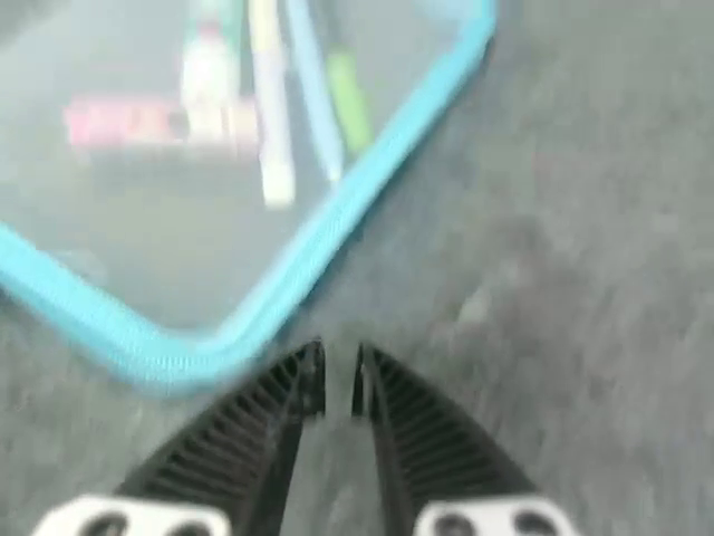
### I need the actual distance from the spot at pixel (536, 421) to the spot at pixel (647, 283), not the on-screen one.
The distance is about 0.074 meters.

### How far away from the viewer does the spot at pixel (536, 421) sit?
About 0.168 meters.

### Length of the straight line joining the spot at pixel (462, 484) and the spot at pixel (640, 68)?
About 0.227 meters apart.

### Camera-to-spot at pixel (462, 484) range?
Roughly 0.084 meters from the viewpoint.

### Please compare the spot at pixel (513, 136) and the spot at pixel (520, 411) and say which is nearer to the camera.
Looks like the spot at pixel (520, 411).

### How far into the scene is the spot at pixel (647, 283), counting from the camera?
Its depth is about 0.195 meters.

### So how far away from us is the spot at pixel (259, 114) in this picture?
It's roughly 0.188 meters from the lens.

### How far does the camera sit from the spot at pixel (640, 68)?
Close to 0.234 meters.

